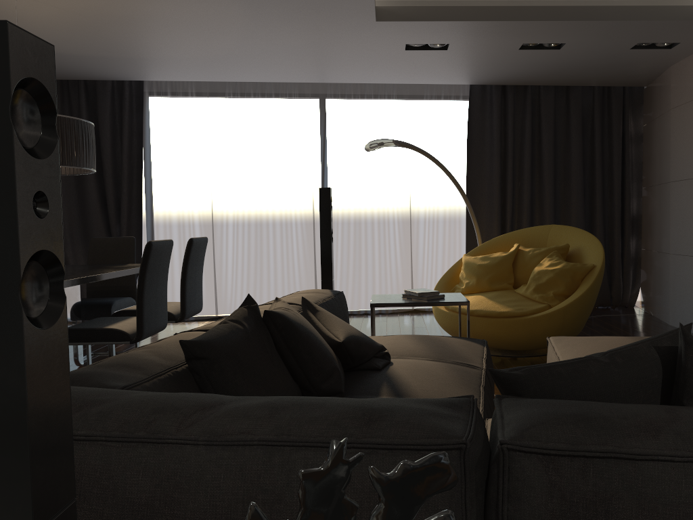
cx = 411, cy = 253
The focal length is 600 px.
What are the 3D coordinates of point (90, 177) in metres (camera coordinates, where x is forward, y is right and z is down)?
(6.15, -3.32, -0.79)

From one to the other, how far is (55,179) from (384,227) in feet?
19.8

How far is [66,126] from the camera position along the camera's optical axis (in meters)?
3.59

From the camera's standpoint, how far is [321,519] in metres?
0.53

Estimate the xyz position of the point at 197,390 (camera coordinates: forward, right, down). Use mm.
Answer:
(1664, -599, 381)

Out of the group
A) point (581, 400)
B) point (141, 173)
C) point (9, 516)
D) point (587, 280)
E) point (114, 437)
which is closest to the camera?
point (9, 516)

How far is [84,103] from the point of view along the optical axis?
6.08 metres

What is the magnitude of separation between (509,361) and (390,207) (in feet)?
9.49

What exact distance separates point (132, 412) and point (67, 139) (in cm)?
307

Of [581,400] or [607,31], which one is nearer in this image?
[581,400]

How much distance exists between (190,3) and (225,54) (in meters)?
1.18

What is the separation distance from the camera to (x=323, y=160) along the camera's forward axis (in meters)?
6.70

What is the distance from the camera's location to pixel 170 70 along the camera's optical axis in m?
5.57

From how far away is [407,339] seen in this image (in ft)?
9.98

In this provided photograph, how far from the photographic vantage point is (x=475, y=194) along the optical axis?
6.57 metres

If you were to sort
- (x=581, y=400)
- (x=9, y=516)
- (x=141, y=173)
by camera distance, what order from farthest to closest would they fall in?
(x=141, y=173) → (x=581, y=400) → (x=9, y=516)

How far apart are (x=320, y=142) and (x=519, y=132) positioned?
222 cm

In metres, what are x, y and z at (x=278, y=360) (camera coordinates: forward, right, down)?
(1.87, -0.42, 0.33)

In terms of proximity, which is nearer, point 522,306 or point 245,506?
point 245,506

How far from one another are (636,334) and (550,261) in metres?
1.32

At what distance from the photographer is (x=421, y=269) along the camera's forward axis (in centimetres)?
684

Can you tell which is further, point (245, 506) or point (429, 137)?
point (429, 137)

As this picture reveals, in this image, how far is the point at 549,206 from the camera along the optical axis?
6.63 metres
